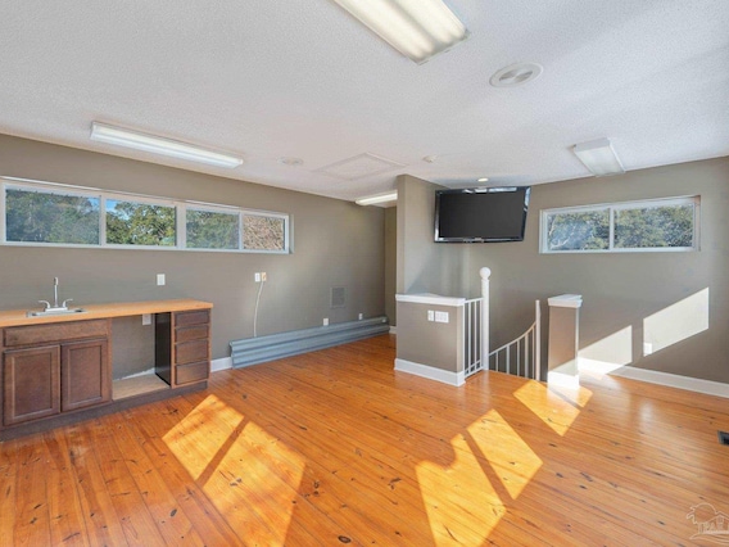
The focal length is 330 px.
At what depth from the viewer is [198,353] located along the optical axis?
3538 mm

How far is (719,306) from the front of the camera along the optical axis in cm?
378

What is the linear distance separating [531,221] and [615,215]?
37.9 inches

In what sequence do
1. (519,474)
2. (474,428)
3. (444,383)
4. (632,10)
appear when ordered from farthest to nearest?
(444,383) > (474,428) > (519,474) > (632,10)

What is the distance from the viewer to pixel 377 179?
4559 millimetres

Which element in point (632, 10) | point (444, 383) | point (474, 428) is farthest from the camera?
point (444, 383)

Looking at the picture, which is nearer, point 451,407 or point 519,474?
point 519,474

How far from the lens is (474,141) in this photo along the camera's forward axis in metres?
3.21

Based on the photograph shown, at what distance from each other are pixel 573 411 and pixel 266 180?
445 centimetres

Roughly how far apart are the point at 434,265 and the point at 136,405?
399 centimetres

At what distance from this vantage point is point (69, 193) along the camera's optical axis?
3231 mm

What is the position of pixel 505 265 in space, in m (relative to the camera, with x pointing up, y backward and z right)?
(0.13, -5.33, 2.18)

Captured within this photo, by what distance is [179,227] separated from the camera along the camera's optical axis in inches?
157

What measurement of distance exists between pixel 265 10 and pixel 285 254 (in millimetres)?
3790

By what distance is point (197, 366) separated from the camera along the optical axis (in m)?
3.53

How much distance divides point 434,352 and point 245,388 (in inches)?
88.4

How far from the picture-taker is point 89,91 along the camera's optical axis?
2.18 m

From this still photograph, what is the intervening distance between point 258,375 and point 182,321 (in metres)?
1.19

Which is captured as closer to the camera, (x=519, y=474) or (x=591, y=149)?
(x=519, y=474)

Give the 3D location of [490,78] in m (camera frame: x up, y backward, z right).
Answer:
(1.21, -2.12, 0.78)

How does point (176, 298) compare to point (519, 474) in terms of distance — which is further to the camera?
point (176, 298)

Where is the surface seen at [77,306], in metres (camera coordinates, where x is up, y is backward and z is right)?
(-0.33, -3.23, -2.93)

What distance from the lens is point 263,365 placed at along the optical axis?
4.54 m
